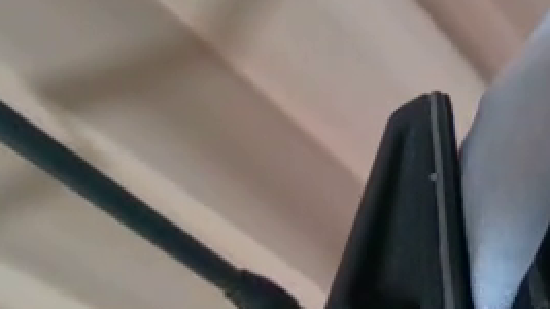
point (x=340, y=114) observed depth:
68.9 cm
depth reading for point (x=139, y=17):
61.6 cm
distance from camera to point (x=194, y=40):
64.6 cm
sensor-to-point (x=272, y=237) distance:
70.2 cm
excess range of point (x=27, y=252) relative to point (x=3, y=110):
25.3 cm
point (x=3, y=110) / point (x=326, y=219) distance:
38.5 cm
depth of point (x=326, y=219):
74.0 cm
